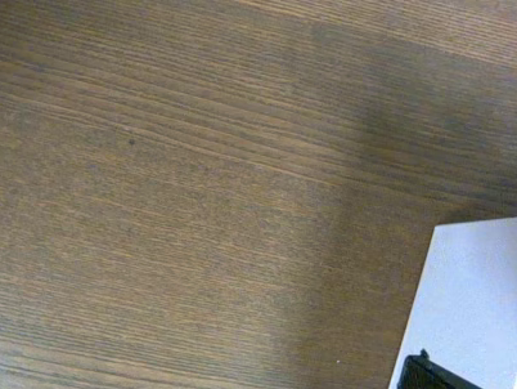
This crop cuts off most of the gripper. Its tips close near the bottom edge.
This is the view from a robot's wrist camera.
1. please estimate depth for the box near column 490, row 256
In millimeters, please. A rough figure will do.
209
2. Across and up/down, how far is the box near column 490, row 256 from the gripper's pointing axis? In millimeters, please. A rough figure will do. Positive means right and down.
(+148, +31)
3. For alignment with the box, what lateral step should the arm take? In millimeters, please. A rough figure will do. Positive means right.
+148
